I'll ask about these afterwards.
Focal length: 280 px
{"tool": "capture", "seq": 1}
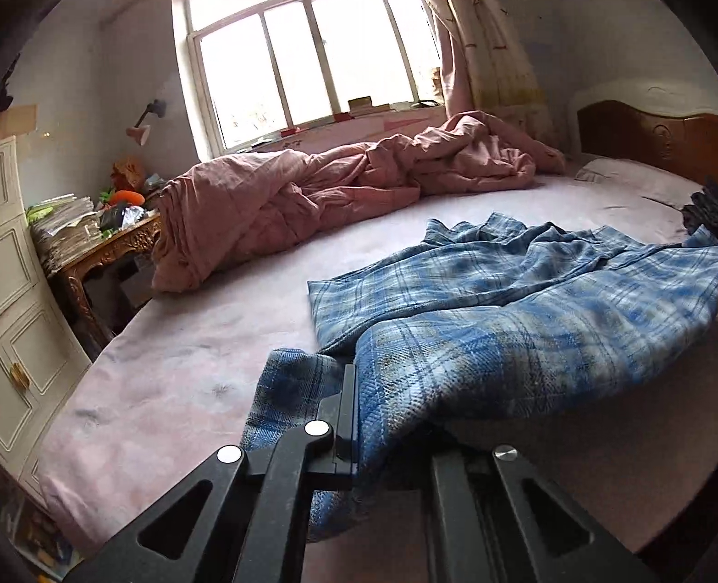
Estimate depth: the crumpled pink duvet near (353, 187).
From the look of it, the crumpled pink duvet near (353, 187) is 80 centimeters from the camera.

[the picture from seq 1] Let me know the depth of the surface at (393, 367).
The picture puts the surface at (393, 367) at a depth of 10 centimeters.

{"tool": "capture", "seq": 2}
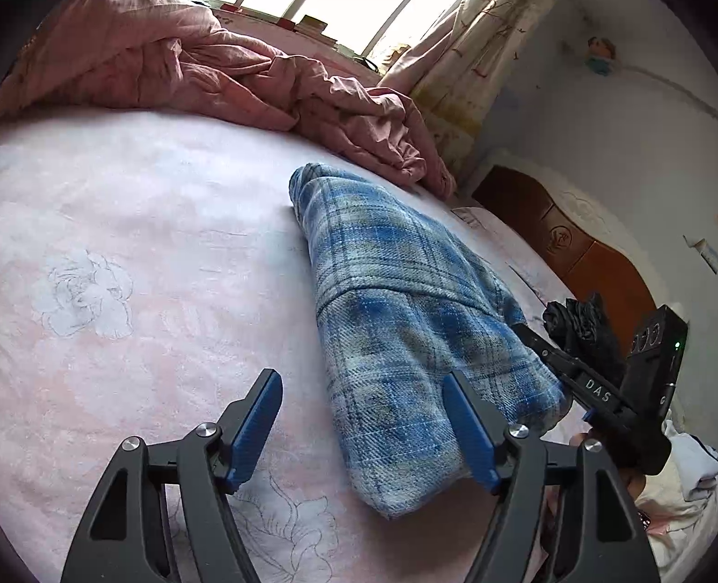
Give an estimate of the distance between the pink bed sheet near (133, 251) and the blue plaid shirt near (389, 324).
Measured point to point, the pink bed sheet near (133, 251) and the blue plaid shirt near (389, 324) are 17 centimeters apart.

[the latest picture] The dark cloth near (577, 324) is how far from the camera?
The picture puts the dark cloth near (577, 324) at a depth of 49 centimeters.

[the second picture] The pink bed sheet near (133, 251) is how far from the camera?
In camera coordinates, the pink bed sheet near (133, 251) has a depth of 14 centimeters.

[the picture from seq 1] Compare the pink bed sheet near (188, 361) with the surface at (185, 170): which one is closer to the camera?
Comparing the pink bed sheet near (188, 361) and the surface at (185, 170), the smaller distance from the camera belongs to the pink bed sheet near (188, 361).

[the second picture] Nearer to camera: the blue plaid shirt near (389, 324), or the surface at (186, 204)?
Of the blue plaid shirt near (389, 324) and the surface at (186, 204), the one in front from the camera's view is the blue plaid shirt near (389, 324).

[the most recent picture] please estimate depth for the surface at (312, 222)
From where the picture was taken, the surface at (312, 222) is about 18 centimeters away.

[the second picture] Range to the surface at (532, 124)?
The surface at (532, 124) has a depth from the camera of 129 centimeters.

